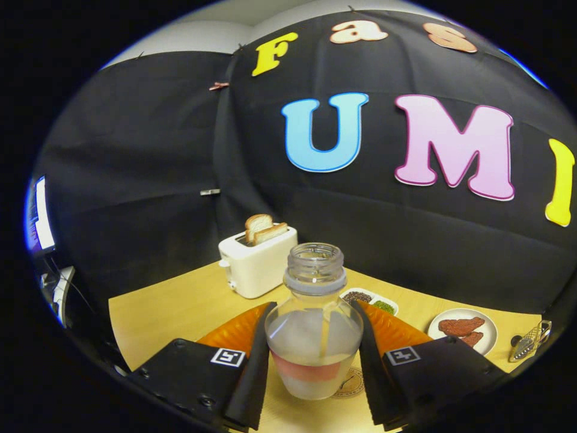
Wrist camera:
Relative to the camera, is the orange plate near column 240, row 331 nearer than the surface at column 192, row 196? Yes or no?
Yes
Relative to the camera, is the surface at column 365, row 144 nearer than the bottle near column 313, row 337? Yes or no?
No
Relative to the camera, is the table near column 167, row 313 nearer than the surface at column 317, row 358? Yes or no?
No
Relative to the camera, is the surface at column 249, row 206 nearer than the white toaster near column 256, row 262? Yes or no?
No
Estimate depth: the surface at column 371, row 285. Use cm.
50.3 centimetres
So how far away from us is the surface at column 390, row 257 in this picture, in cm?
52.7 centimetres
